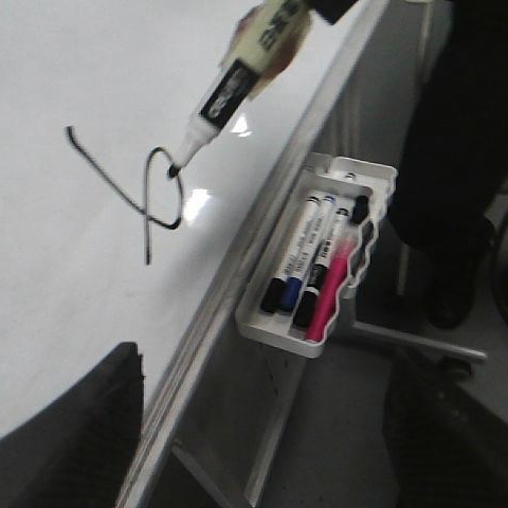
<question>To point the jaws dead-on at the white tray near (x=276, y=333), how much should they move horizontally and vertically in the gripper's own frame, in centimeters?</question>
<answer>right: 1.5 centimeters; down: 16.9 centimeters</answer>
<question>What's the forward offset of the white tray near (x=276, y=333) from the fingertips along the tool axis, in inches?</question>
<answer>11.7 inches</answer>
